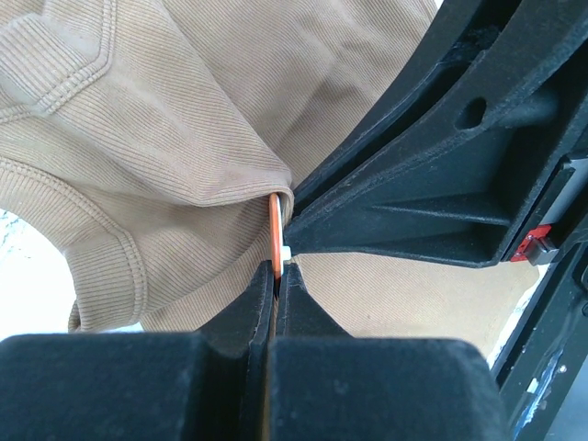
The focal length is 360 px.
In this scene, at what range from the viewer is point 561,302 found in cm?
38.2

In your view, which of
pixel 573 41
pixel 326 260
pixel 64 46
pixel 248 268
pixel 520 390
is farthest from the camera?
pixel 520 390

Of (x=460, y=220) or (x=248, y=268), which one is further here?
(x=248, y=268)

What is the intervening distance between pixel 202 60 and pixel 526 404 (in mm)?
453

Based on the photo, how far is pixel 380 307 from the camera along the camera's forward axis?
0.256m

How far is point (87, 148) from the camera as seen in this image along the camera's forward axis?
135mm

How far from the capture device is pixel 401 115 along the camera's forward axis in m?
0.123

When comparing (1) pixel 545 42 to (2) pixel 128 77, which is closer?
(1) pixel 545 42

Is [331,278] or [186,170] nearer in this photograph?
[186,170]

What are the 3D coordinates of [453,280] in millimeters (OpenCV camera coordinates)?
(126, 45, 288)

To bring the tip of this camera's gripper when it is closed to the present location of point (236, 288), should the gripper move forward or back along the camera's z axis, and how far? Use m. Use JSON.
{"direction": "forward", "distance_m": 0.049}

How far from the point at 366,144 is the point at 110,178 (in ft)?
0.329

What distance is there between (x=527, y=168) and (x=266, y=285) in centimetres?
8.6

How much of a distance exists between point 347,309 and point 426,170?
5.81 inches

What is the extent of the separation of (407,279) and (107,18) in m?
0.233

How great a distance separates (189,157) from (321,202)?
52 millimetres

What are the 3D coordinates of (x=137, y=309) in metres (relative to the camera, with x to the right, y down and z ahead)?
(-0.060, 0.032, 0.136)

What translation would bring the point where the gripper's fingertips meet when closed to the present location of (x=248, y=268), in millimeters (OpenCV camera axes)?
(-20, 5, 46)

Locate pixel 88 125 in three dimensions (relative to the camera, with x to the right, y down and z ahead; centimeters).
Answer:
(-6.7, -3.2, 11.6)

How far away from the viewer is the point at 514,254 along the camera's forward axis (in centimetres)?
13.0

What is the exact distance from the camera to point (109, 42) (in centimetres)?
13.5

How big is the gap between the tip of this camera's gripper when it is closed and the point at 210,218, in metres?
0.038

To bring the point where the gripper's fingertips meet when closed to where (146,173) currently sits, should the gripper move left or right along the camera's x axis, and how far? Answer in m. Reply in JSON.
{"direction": "left", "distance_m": 0.045}

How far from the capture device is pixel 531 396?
1.265ft

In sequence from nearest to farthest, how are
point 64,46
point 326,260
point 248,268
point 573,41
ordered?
point 573,41, point 64,46, point 248,268, point 326,260

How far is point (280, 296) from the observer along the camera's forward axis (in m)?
0.105

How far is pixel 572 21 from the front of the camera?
0.073 metres
